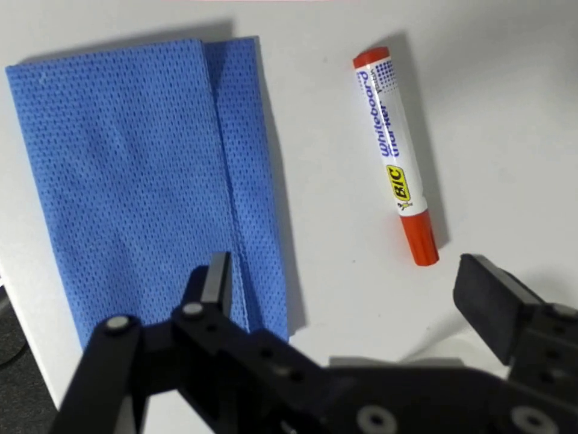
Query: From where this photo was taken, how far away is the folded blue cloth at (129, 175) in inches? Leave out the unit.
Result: 9.9
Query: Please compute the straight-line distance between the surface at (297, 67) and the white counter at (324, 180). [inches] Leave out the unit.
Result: 2.7
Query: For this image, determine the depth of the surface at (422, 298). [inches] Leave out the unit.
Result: 12.0
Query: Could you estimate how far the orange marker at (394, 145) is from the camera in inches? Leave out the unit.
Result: 10.1
